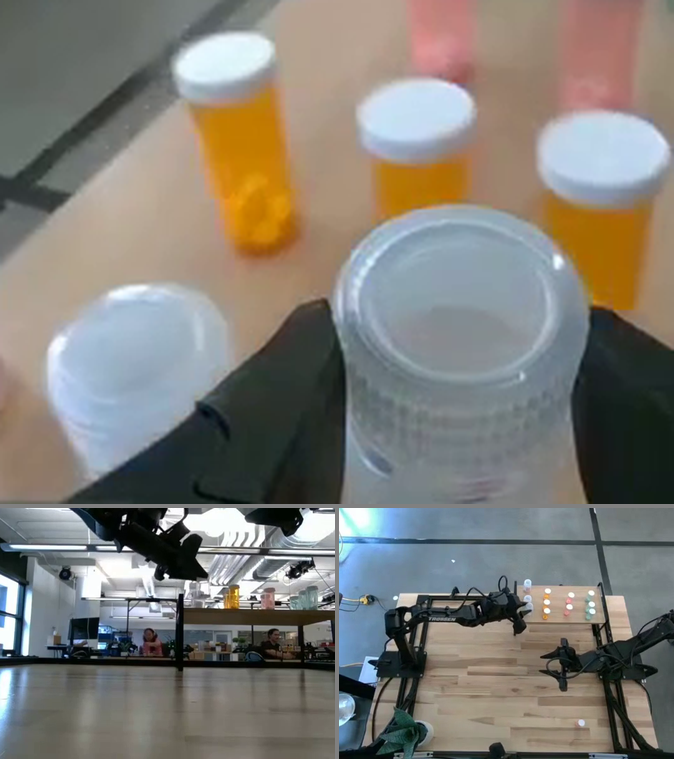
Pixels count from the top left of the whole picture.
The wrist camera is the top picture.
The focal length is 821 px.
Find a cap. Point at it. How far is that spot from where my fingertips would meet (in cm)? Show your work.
Where the fingertips would meet: at (472, 349), depth ≈ 11.0 cm
Cap: at (453, 291), depth ≈ 10.5 cm
Forward = object depth - fingertip depth = 10.5 - 11.0 = -0.5 cm
Right of the fingertips ≈ -0.3 cm
Down from the fingertips ≈ -0.8 cm
Distance = sqrt(forward^2 + right^2 + down^2) = sqrt((-0.5)^2 + (-0.3)^2 + (-0.8)^2) = 1.0 cm
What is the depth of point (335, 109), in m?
0.310
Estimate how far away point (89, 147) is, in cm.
207.9
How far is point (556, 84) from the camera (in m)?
0.308
